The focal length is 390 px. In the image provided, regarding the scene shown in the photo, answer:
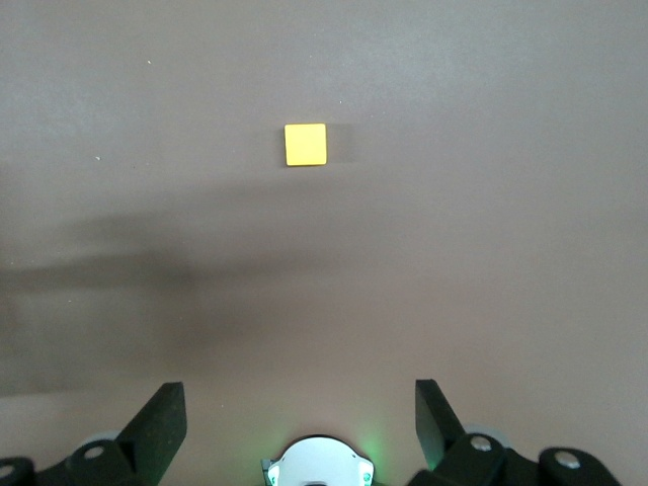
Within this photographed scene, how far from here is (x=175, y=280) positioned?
23.95 inches

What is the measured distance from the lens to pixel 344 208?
562 millimetres

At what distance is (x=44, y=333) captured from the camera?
648 millimetres

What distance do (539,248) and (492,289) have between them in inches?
3.48

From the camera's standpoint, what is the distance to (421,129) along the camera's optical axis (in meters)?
0.524

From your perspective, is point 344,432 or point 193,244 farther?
point 344,432

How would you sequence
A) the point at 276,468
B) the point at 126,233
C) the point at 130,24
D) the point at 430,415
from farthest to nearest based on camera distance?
the point at 276,468 > the point at 126,233 > the point at 130,24 > the point at 430,415

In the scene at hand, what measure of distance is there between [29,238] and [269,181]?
384mm

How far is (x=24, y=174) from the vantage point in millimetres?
562

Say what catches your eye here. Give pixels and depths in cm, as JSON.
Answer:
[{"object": "block", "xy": [304, 144], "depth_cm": 50.0}]

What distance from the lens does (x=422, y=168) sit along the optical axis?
540 millimetres

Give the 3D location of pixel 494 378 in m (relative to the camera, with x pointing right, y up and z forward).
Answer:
(0.277, -0.221, 0.642)

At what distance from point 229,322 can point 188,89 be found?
35.0cm

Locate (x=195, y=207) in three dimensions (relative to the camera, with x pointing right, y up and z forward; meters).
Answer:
(-0.190, 0.055, 0.570)

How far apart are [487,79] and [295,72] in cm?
24.8

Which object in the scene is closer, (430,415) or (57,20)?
(430,415)

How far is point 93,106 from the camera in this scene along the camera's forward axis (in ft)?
1.738

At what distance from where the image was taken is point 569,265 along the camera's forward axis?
576 millimetres
